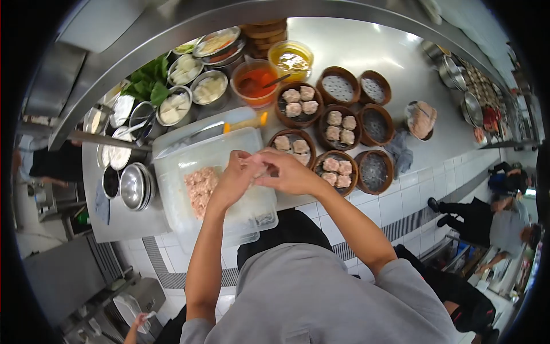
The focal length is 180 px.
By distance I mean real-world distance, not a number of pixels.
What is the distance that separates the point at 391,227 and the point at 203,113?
5.876 ft

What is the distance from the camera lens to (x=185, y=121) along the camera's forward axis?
50.8cm

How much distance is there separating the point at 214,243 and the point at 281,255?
0.172 metres

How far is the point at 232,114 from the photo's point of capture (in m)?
0.516

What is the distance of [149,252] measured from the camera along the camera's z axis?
1334mm

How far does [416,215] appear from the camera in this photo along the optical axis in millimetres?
1457

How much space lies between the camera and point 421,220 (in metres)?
1.462

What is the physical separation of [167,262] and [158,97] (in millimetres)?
1585

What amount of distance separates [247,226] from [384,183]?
1.572ft

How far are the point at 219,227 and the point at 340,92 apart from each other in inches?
21.42

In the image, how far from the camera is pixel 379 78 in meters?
0.501

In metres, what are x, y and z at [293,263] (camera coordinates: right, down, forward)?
(0.030, 0.182, 0.373)

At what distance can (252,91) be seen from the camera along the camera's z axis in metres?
0.512

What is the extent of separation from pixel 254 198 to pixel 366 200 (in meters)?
1.224

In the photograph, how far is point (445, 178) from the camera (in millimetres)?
1422

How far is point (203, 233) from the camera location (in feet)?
1.041

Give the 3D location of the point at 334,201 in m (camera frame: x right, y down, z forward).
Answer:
(0.109, 0.036, 0.344)

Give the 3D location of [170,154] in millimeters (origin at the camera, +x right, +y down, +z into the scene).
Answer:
(-360, -94, 489)
